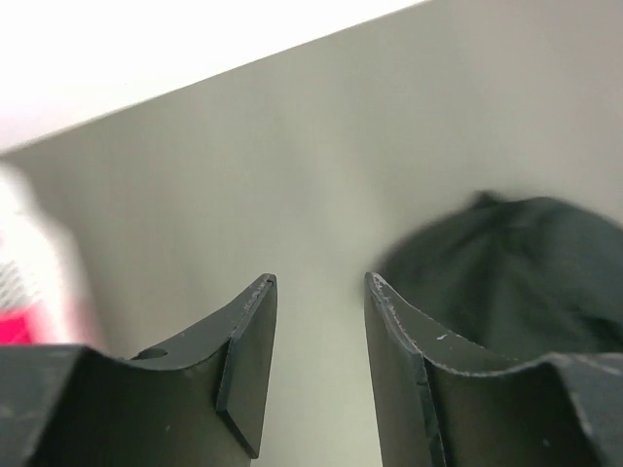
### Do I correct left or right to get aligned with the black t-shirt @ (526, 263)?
Right

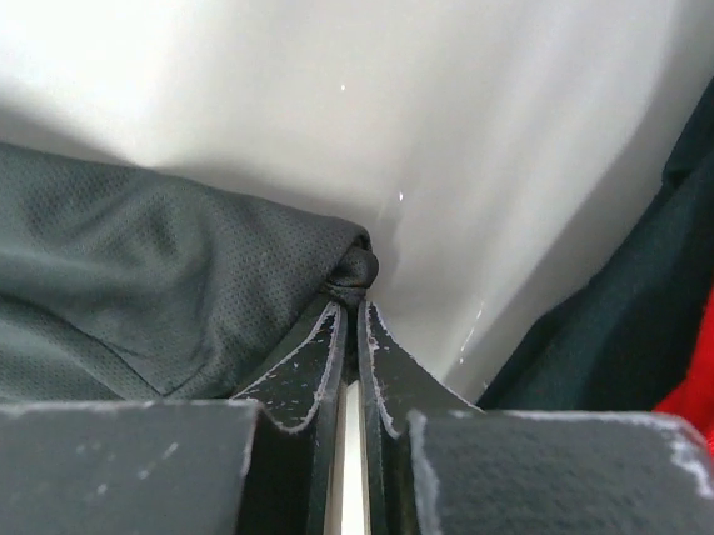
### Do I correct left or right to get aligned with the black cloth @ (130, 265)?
Left

